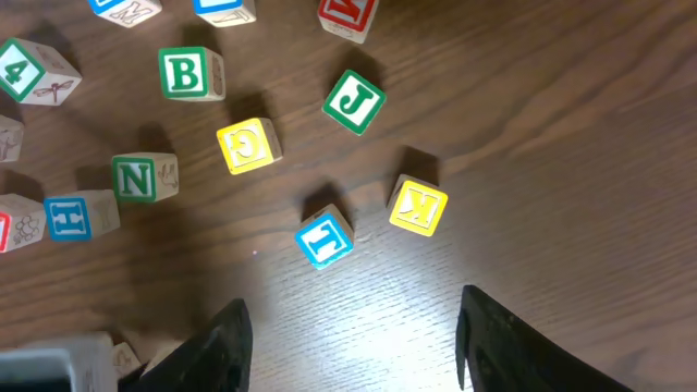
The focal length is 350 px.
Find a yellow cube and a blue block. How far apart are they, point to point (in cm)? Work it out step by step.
Yellow cube: at (247, 139), depth ≈ 22.4 cm
Blue block: at (66, 208), depth ≈ 23.7 cm
Gap in the image plane ≈ 13.5 cm
Depth gap = 23.7 − 22.4 = 1.3 cm
Total distance = √(gap in the image plane² + depth gap²) = √(13.5² + 1.3²) = 13.6 cm
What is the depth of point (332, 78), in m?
0.24
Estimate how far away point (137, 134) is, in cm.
25.7
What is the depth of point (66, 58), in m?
0.25
